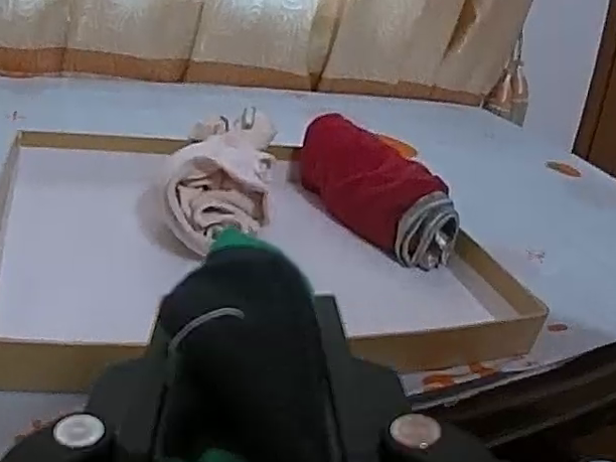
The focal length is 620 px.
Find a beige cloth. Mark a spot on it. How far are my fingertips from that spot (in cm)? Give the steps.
Where the fingertips would meet: at (247, 317), depth ≈ 13.1 cm
Beige cloth: at (213, 185), depth ≈ 36.5 cm
Ahead = object depth − fingertip depth = 36.5 − 13.1 = 23.4 cm
Right of the fingertips ≈ -2.0 cm
Down from the fingertips ≈ -1.8 cm
Distance = √(ahead² + right² + down²) = √(23.4² + (-2.0)² + (-1.8)²) = 23.6 cm
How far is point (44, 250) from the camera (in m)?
0.353
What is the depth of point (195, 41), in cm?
76.1
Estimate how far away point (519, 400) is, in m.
0.293
